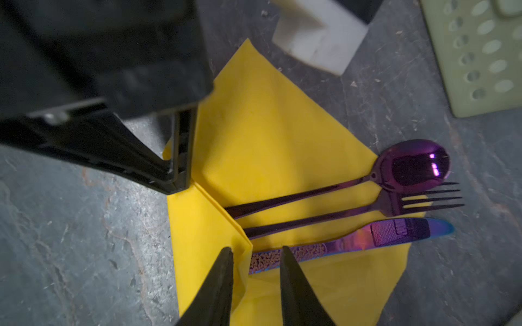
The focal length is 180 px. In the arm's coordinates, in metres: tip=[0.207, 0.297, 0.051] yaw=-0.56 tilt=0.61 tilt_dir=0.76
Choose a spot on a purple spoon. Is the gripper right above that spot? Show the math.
Purple spoon: at (410, 169)
Spot straight below the gripper: (247, 242)
Gap right in the image ≈ 0.125 m
Gap up in the image ≈ 0.045 m
Image right, in the arm's axes = (cos(yaw), sin(yaw)) = (cos(-0.56), sin(-0.56)) = (0.847, -0.531)
Image up, in the arm's axes = (-sin(yaw), cos(yaw)) = (0.531, 0.847)
Move = gap right × image right + gap up × image up = 0.125 × (0.847, -0.531) + 0.045 × (0.531, 0.847) = (0.130, -0.028) m
Goal = tip + move = (0.207, 0.297) + (0.130, -0.028) = (0.337, 0.269) m
Distance to move = √(0.130² + (-0.028)²) = 0.133 m
Lined up (within 0.02 m)? 0.133 ≥ 0.02, so no
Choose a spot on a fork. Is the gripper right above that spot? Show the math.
Fork: at (390, 204)
Spot straight below the gripper: (247, 242)
Gap right in the image ≈ 0.121 m
Gap up in the image ≈ 0.019 m
Image right, in the arm's axes = (cos(yaw), sin(yaw)) = (cos(-0.56), sin(-0.56)) = (0.847, -0.531)
Image up, in the arm's axes = (-sin(yaw), cos(yaw)) = (0.531, 0.847)
Move = gap right × image right + gap up × image up = 0.121 × (0.847, -0.531) + 0.019 × (0.531, 0.847) = (0.113, -0.048) m
Goal = tip + move = (0.207, 0.297) + (0.113, -0.048) = (0.320, 0.249) m
Distance to move = √(0.113² + (-0.048)²) = 0.123 m
Lined up (within 0.02 m)? 0.123 ≥ 0.02, so no
